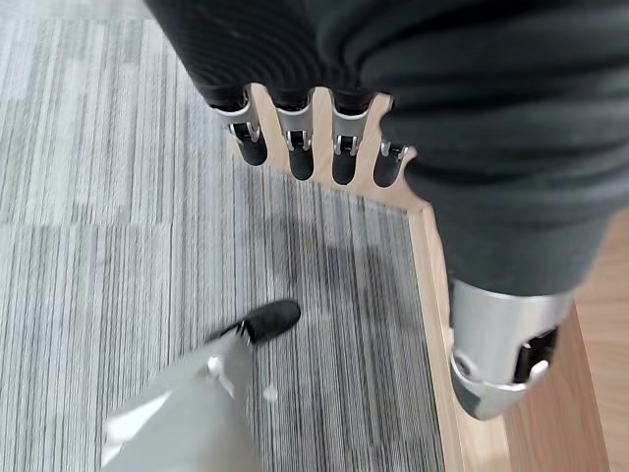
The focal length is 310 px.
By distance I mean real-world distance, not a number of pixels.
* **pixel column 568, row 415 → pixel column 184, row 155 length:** 862 millimeters.
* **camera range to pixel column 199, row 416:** 248 millimeters.
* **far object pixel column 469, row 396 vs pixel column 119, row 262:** Pixel column 119, row 262.
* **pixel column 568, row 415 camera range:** 556 millimeters.
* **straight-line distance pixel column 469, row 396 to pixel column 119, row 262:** 597 millimeters.
